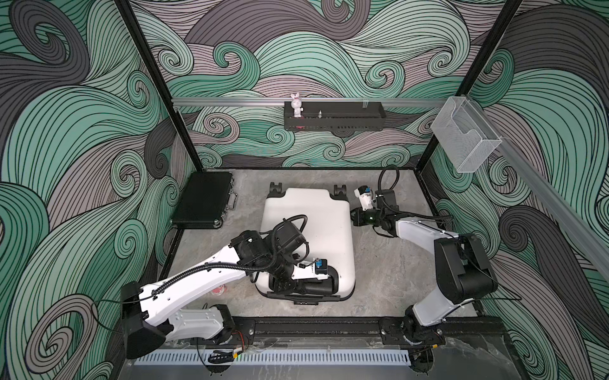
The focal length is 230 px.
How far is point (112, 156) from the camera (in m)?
0.693
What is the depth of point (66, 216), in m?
0.558
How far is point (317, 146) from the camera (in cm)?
117.5
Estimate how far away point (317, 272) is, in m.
0.572
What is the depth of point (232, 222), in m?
1.031
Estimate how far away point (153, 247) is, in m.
0.889
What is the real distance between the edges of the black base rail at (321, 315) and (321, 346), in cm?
8.5
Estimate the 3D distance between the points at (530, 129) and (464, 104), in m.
0.268
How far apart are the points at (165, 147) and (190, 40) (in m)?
0.421
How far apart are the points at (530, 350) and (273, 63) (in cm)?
124.3
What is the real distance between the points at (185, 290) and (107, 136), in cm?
55.2
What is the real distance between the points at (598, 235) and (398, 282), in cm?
51.6
